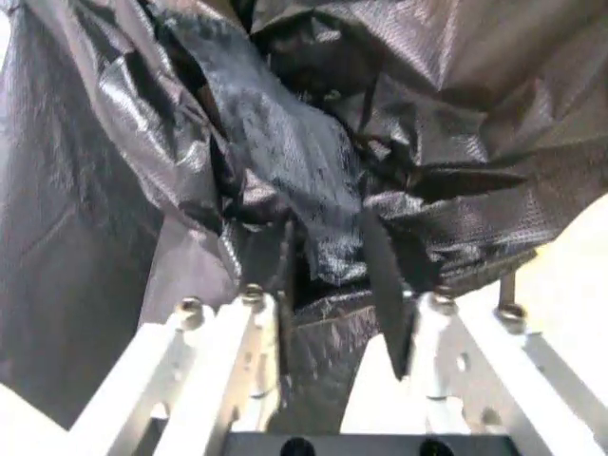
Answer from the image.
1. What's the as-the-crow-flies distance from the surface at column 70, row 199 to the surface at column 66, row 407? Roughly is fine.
About 10 cm
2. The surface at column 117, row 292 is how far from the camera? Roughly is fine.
About 20 cm
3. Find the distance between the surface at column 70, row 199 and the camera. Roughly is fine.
About 20 cm
